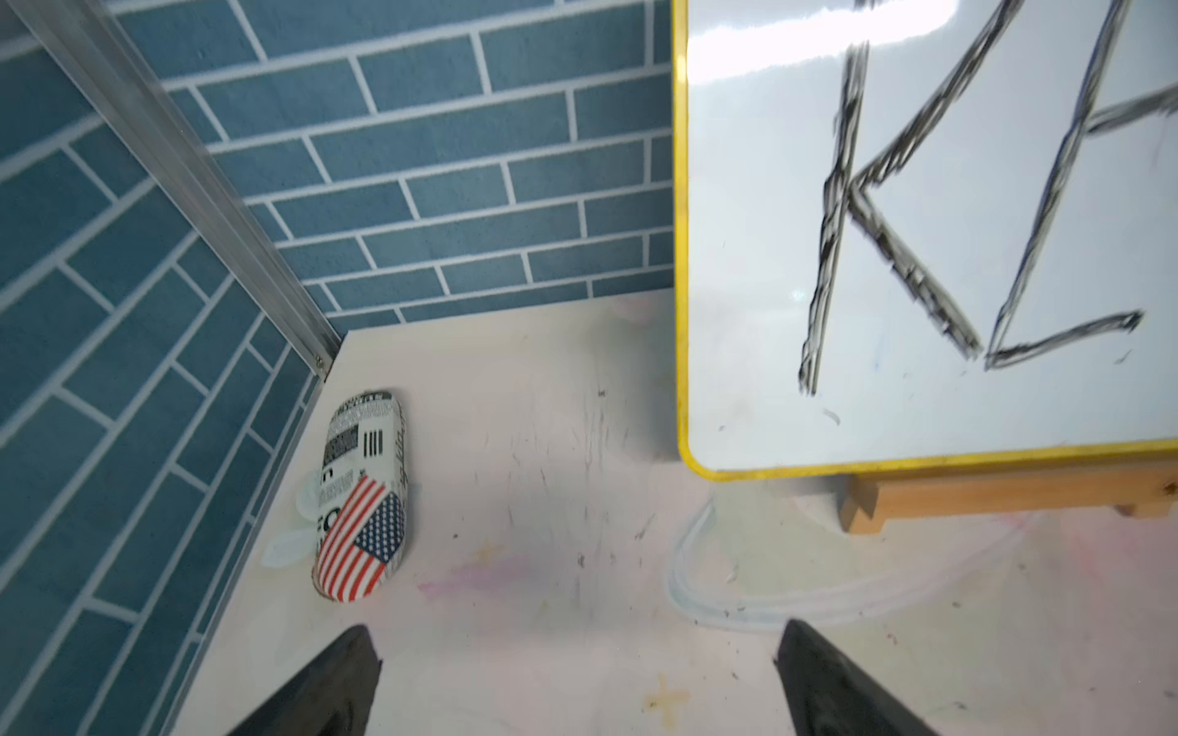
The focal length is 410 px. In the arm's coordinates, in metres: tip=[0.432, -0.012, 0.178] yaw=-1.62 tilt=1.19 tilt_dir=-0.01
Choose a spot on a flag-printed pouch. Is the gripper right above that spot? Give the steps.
Flag-printed pouch: at (363, 498)
Going straight down, the gripper lands at: (609, 713)
Offset right in the picture ≈ -0.157 m
Offset up in the picture ≈ 0.109 m
Picture right, in the arm's axes = (cos(yaw), sin(yaw)) = (cos(-1.62), sin(-1.62)) = (-0.049, -0.999)
Picture up, in the arm's axes = (-sin(yaw), cos(yaw)) = (0.999, -0.049)
Move = offset right × picture right + offset up × picture up = -0.157 × (-0.049, -0.999) + 0.109 × (0.999, -0.049) = (0.117, 0.152) m
New position = tip + move = (0.432, -0.012) + (0.117, 0.152) = (0.549, 0.140) m
Length of the move = √(0.117² + 0.152²) = 0.192 m
Lined up (within 0.02 m)? 0.192 ≥ 0.02, so no
